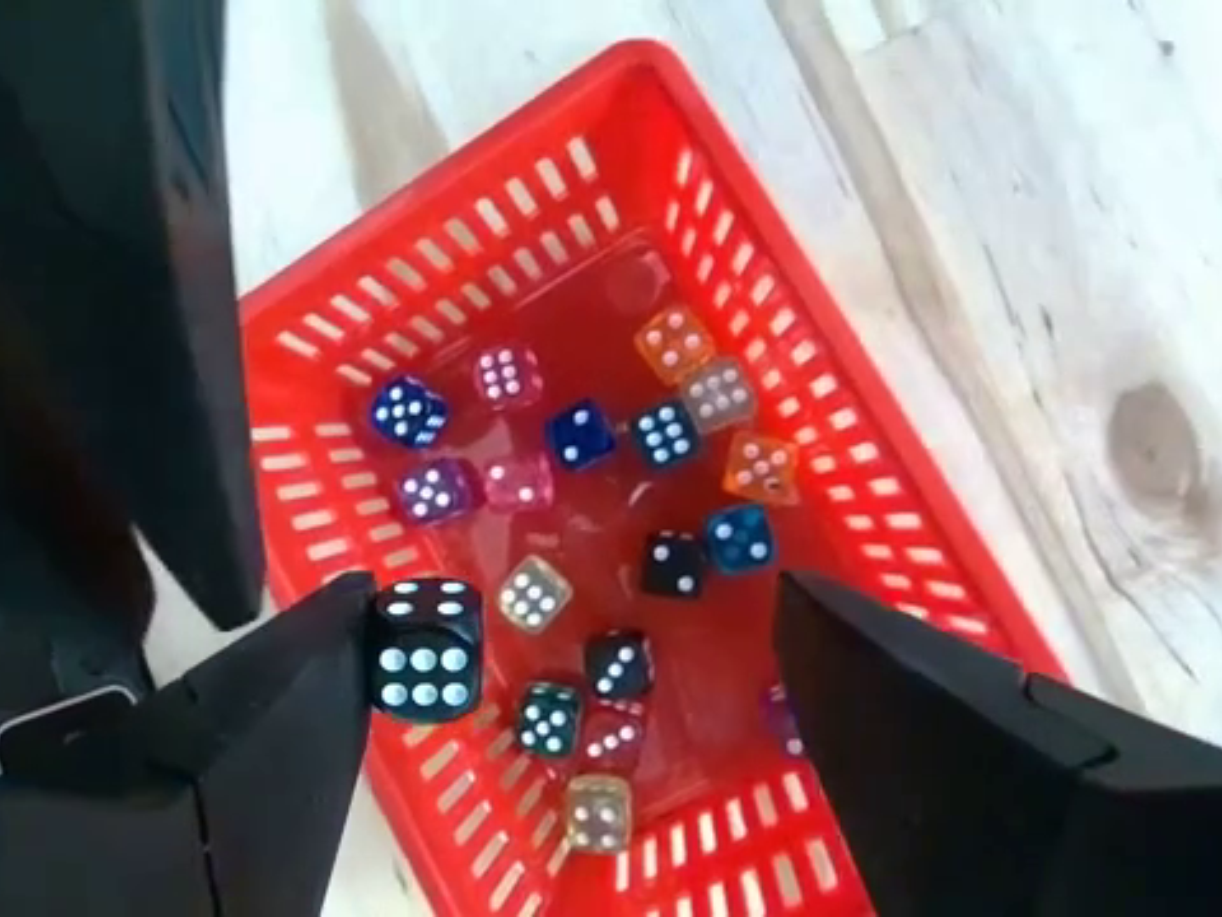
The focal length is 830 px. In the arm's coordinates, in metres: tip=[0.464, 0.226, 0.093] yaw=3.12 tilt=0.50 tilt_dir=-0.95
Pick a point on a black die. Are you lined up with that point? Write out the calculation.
Black die: pixel (423, 635)
Where the gripper would land: (666, 554)
Gap right in the image ≈ -0.017 m
Gap up in the image ≈ -0.003 m
Image right, in the arm's axes = (cos(yaw), sin(yaw)) = (cos(3.12), sin(3.12)) = (-1.000, 0.022)
Image up, in the arm's axes = (-sin(yaw), cos(yaw)) = (-0.022, -1.000)
Move = gap right × image right + gap up × image up = -0.017 × (-1.000, 0.022) + (-0.003) × (-0.022, -1.000) = (0.017, 0.003) m
Target = tip + move = (0.464, 0.226) + (0.017, 0.003) = (0.481, 0.229) m
Length of the move = √(0.017² + 0.003²) = 0.017 m
Lined up (within 0.02 m)? 0.017 < 0.02, so yes
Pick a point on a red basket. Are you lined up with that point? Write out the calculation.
Red basket: pixel (591, 217)
Where the gripper would land: (666, 554)
Gap right in the image ≈ -0.016 m
Gap up in the image ≈ 0.075 m
Image right, in the arm's axes = (cos(yaw), sin(yaw)) = (cos(3.12), sin(3.12)) = (-1.000, 0.022)
Image up, in the arm's axes = (-sin(yaw), cos(yaw)) = (-0.022, -1.000)
Move = gap right × image right + gap up × image up = -0.016 × (-1.000, 0.022) + 0.075 × (-0.022, -1.000) = (0.014, -0.075) m
Target = tip + move = (0.464, 0.226) + (0.014, -0.075) = (0.478, 0.151) m
Length of the move = √(0.014² + (-0.075)²) = 0.076 m
Lined up (within 0.02 m)? 0.076 ≥ 0.02, so no
